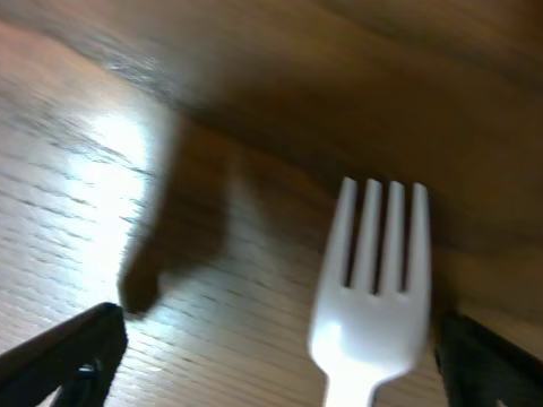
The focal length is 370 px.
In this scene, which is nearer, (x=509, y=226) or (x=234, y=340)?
(x=509, y=226)

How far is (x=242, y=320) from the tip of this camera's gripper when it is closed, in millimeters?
11

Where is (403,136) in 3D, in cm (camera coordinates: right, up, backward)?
(2.7, 1.4, -7.6)

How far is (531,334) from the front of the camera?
3.70 inches

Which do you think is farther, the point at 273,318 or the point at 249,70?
the point at 273,318

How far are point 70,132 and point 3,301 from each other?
0.06 m

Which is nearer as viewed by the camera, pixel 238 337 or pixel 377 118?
pixel 377 118

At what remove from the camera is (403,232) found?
84mm

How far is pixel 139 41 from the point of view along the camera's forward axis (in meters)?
0.07

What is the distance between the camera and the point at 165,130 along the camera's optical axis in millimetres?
79

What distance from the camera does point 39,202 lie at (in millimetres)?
89

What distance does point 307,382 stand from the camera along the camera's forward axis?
4.23 inches

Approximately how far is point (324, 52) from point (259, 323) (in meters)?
0.07

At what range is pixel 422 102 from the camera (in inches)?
2.87

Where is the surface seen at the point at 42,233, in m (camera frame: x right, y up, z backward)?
(-0.058, -0.008, -0.093)

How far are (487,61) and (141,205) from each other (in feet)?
0.26

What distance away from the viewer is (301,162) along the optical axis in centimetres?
8.0

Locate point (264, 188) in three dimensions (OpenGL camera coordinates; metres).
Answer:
(-0.002, 0.003, -0.083)

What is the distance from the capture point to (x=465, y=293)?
90 mm

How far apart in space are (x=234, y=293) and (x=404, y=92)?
6.3cm

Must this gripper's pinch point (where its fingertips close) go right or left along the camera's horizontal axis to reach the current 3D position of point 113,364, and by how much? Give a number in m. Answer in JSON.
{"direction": "left", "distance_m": 0.042}

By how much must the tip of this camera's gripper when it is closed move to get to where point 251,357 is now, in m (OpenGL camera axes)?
(-0.007, -0.010, -0.010)

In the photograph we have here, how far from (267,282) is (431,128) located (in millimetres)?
53

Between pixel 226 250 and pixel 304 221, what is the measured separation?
0.02 metres
